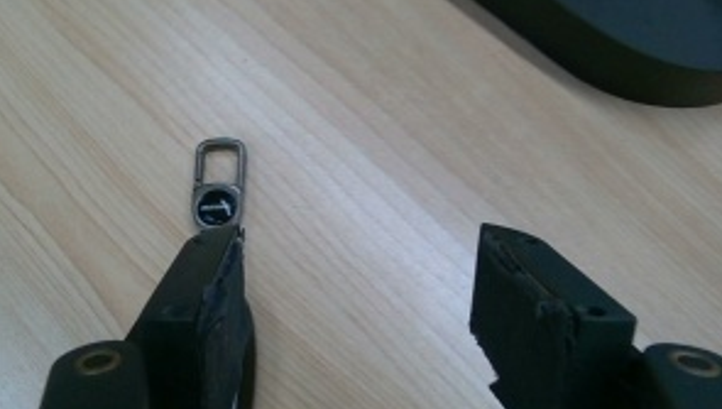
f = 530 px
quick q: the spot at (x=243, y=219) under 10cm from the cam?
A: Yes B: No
B
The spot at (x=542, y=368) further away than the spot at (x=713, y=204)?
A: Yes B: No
B
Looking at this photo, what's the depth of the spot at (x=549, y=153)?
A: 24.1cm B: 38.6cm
A
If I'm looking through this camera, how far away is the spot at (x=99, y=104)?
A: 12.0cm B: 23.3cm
B
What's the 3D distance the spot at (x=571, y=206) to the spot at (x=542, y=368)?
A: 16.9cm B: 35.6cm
A
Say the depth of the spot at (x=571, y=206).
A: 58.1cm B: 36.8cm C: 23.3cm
C
